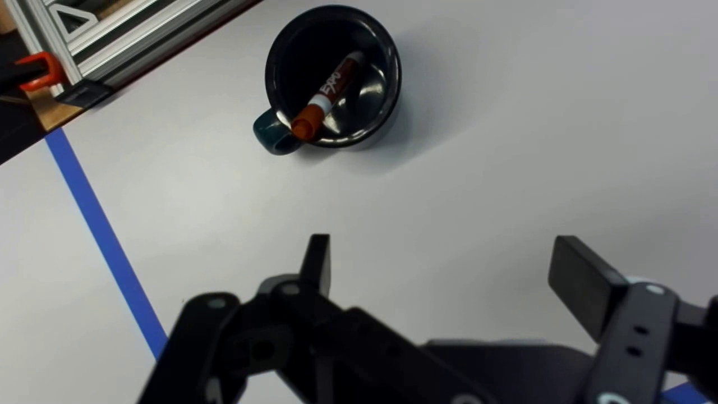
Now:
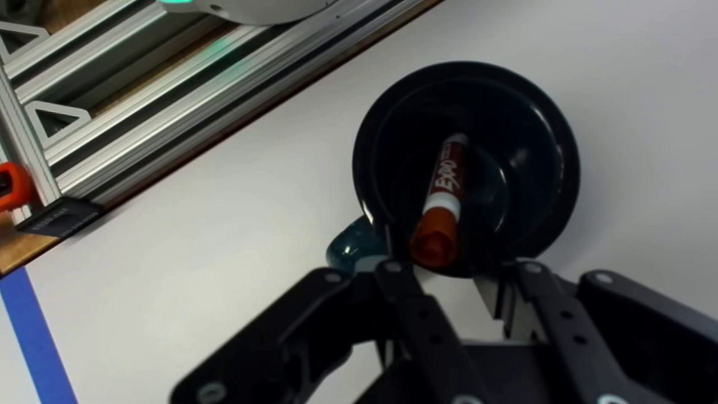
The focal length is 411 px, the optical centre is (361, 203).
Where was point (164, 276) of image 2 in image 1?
[158, 140]
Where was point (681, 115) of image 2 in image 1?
[527, 47]
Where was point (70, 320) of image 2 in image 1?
[97, 165]
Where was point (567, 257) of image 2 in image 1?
[428, 146]
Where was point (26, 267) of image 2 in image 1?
[62, 128]
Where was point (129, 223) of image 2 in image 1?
[132, 101]
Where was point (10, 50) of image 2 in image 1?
out of view
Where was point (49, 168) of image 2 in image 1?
[72, 57]
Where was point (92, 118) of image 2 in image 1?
[98, 20]
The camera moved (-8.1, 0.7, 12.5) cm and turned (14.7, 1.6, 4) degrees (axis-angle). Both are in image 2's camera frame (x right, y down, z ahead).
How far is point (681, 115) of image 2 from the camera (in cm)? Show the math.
Same point in image 1: (527, 47)
Lens distortion: small
Without the rotation = (527, 47) rotated by (-14.7, -1.6, -4) degrees = (497, 150)
Shift in x = 497 - 681 = -184 px
Pixels from centre = 497 - 361 = 136 px
Depth = (focal length × move right - pixels from centre × move ahead) / shift = (411 × (-8.1) - 136 × 12.5) / (-184) = (-3329.1 - 1700) / (-184) = -5029.1 / (-184) = 27.3 cm
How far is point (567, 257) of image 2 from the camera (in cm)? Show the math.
Same point in image 1: (428, 146)
Lens distortion: small
Without the rotation = (428, 146) rotated by (-14.7, -1.6, -4) degrees = (416, 248)
Shift in x = 416 - 567 = -151 px
Pixels from centre = 416 - 361 = 55 px
Depth = (focal length × move right - pixels from centre × move ahead) / shift = (411 × (-8.1) - 55 × 12.5) / (-151) = (-3329.1 - 687.5) / (-151) = -4016.6 / (-151) = 26.6 cm
